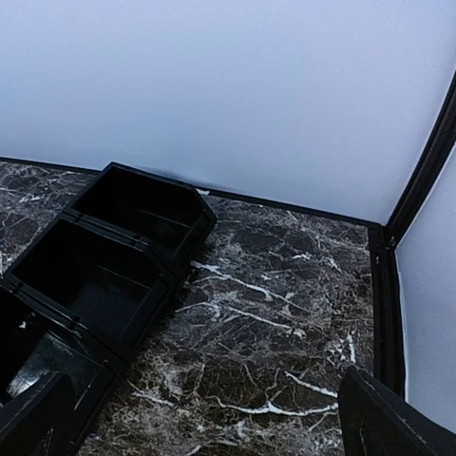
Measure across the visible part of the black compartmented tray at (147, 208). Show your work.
True size ≈ 18.2 cm
Edge pixels: (93, 179), (203, 242)
Size in the image = √((203 − 93)² + (242 − 179)²) = 127 px
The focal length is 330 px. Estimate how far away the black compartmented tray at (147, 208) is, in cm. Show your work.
Depth = focal length × true size ÷ size in the image = 330 × 18.2 ÷ 127 = 47.3 cm
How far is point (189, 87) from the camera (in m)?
0.46
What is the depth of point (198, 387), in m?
0.34
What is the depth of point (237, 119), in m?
0.47
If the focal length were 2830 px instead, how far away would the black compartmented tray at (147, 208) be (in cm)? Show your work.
Depth = focal length × true size ÷ size in the image = 2830 × 18.2 ÷ 127 = 405.6 cm
